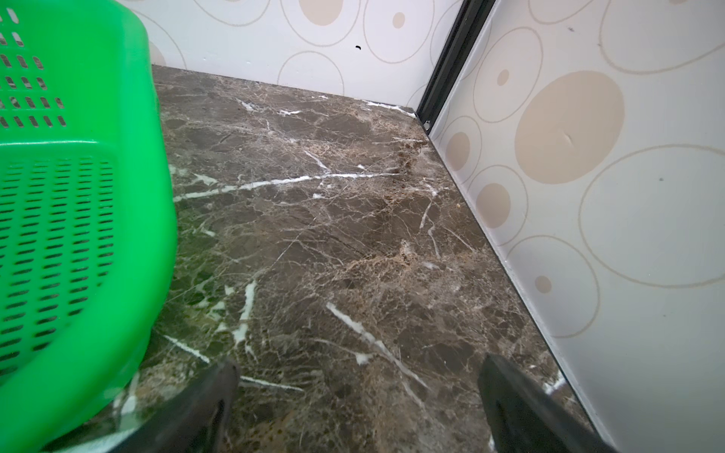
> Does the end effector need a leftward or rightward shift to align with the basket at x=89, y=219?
That's left.
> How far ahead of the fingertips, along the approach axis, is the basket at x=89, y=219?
Something like 91mm.
